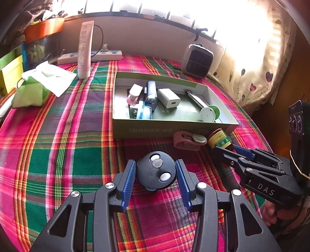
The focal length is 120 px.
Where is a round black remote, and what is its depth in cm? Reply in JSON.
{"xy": [157, 171], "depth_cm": 11.0}
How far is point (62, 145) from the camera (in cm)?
12.4
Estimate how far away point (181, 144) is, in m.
0.170
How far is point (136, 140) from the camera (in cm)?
16.2
